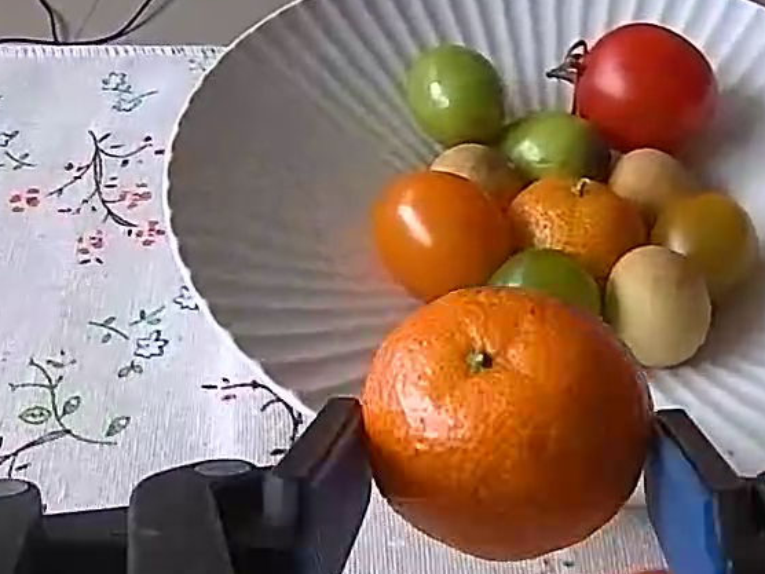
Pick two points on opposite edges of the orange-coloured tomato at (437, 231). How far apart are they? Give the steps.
True size ~ 3.2 cm
Endpoints: (375, 252), (503, 209)
Size in the image = sqrt((503 - 375)**2 + (252 - 209)**2) = 135 px
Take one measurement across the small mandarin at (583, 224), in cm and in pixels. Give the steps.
True size ~ 3.2 cm
Endpoints: (517, 193), (632, 248)
Size in the image = sqrt((632 - 517)**2 + (248 - 193)**2) = 127 px
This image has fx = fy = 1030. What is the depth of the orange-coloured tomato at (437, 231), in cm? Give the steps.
Depth = focal length * true size / size in the image = 1030 * 3.2 / 135 = 24.4 cm
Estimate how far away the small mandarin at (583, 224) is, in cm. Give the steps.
Depth = focal length * true size / size in the image = 1030 * 3.2 / 127 = 26.0 cm
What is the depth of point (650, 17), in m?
0.326
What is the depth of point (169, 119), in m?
0.316
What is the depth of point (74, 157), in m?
0.299
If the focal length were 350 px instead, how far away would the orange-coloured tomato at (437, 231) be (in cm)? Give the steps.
Depth = focal length * true size / size in the image = 350 * 3.2 / 135 = 8.3 cm
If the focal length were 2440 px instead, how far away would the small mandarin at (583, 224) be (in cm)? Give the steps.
Depth = focal length * true size / size in the image = 2440 * 3.2 / 127 = 61.5 cm
